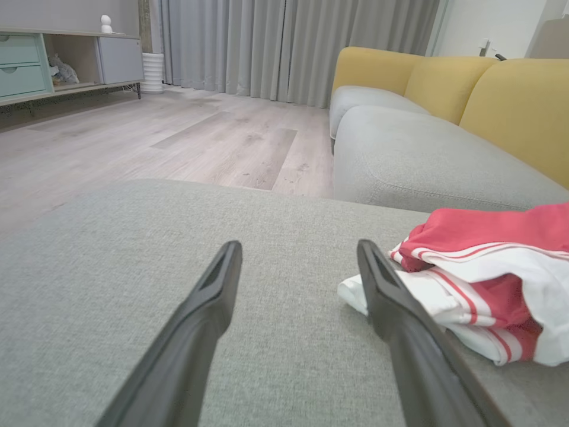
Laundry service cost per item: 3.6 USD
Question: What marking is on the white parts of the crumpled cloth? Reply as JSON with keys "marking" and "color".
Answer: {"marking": "stripes", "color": "red"}

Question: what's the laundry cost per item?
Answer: The laundry service costs 3.6 USD per item.

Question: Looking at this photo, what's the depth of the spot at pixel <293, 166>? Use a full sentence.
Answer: From the look of it, the spot at pixel <293, 166> is 61.9in from the camera.

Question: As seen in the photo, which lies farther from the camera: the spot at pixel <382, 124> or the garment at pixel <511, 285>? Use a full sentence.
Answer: Of the spot at pixel <382, 124> and the garment at pixel <511, 285>, the one with the larger depth is the spot at pixel <382, 124>.

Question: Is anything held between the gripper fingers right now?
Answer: No, nothing gripped

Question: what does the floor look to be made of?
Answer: Wood or wood-look planks

